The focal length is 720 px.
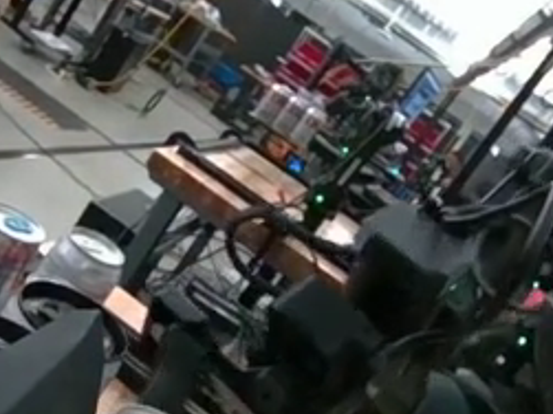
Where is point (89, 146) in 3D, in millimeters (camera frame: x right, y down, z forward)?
(-1202, -388, 4521)

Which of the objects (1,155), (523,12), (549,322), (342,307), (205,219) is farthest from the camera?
(523,12)

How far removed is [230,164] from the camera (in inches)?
80.46

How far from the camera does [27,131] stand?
4091 millimetres

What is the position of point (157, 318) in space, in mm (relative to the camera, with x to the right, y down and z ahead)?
(-74, 69, 437)

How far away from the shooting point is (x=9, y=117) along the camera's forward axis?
4147 mm

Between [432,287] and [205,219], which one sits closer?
[432,287]

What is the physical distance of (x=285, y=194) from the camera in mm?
2032

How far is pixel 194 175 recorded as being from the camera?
178.0 centimetres

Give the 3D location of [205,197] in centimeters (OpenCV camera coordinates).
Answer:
(-17.4, -2.4, 174.5)

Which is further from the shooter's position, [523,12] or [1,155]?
[523,12]

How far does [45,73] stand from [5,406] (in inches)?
217.58

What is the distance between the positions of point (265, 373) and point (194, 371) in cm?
4.1

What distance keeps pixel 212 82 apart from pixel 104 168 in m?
1.542

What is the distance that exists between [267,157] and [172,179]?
2.152 ft

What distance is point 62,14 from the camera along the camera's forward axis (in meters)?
5.352

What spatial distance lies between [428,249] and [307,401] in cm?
11.8

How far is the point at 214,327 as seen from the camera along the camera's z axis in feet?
1.407

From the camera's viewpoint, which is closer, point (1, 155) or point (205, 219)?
point (205, 219)

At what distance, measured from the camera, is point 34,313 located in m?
0.300

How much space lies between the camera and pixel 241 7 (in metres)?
5.463

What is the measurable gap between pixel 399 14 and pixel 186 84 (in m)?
1.701

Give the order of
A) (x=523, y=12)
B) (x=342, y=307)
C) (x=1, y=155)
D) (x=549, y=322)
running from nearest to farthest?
(x=549, y=322)
(x=342, y=307)
(x=1, y=155)
(x=523, y=12)
